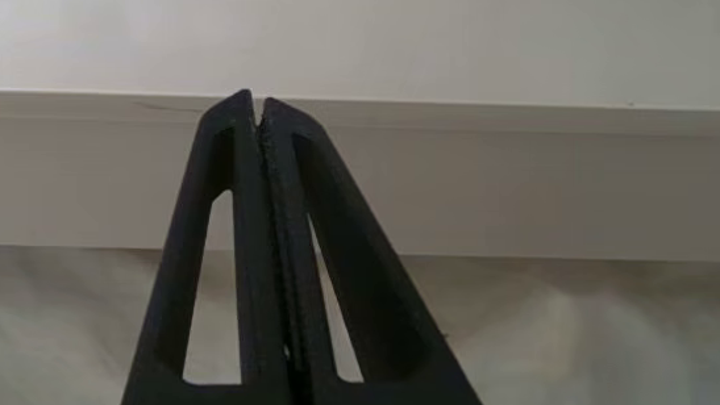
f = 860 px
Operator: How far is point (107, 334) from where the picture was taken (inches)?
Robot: Roughly 25.3 in.
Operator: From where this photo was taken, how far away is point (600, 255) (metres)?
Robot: Roughly 0.445 m.
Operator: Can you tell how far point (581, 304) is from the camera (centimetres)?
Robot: Roughly 66.6 cm.
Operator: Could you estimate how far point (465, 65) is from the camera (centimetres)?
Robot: Roughly 37.7 cm.
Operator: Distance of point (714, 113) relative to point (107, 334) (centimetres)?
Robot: Roughly 44.7 cm.
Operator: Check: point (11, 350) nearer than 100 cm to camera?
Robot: Yes.
